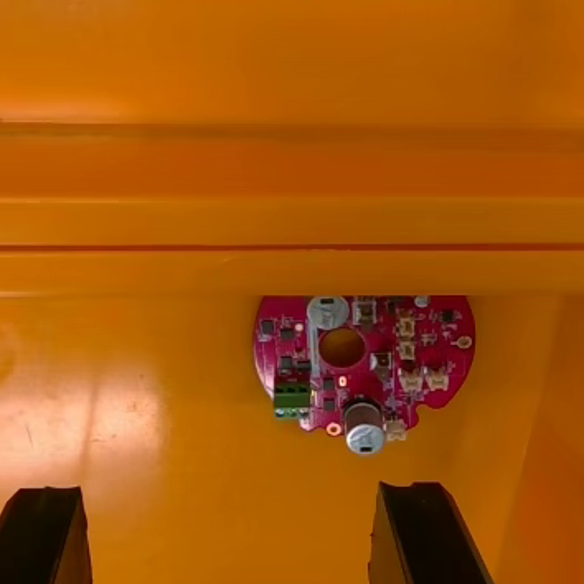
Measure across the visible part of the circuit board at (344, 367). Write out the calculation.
Actual size ≈ 8.9 cm
Opposite edges: (258, 368), (469, 366)
Size in the image = √((469 − 258)² + (368 − 366)²) = 211 px
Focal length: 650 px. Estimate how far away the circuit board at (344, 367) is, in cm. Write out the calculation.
Depth = focal length × actual size ÷ size in the image = 650 × 8.9 ÷ 211 = 27.4 cm
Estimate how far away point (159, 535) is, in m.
0.309
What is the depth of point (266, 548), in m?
0.317
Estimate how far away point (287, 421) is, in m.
0.291
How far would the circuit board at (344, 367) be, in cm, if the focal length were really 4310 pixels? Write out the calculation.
Depth = focal length × actual size ÷ size in the image = 4310 × 8.9 ÷ 211 = 181.8 cm
